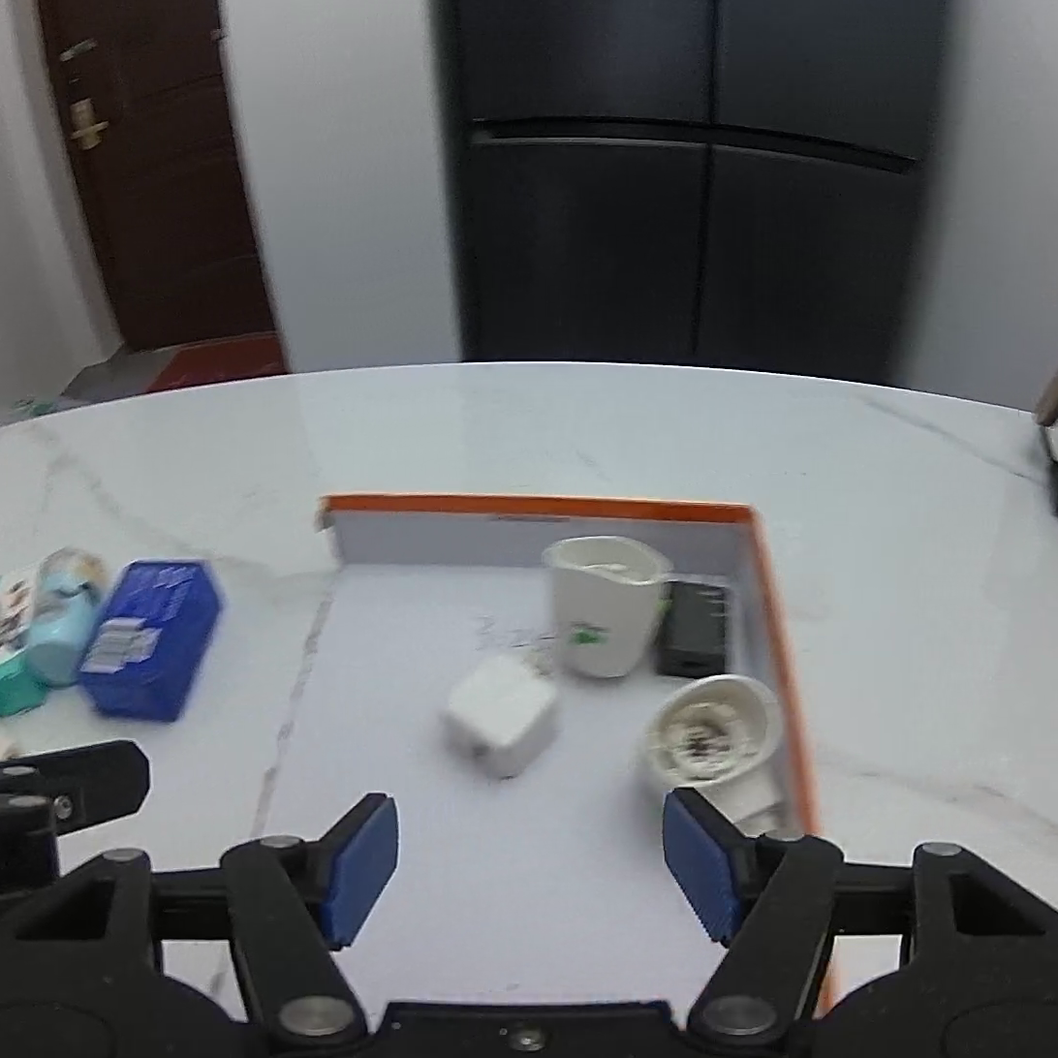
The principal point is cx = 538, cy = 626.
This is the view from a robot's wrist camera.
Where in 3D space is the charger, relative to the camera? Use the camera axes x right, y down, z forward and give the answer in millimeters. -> (-12, 34, 303)
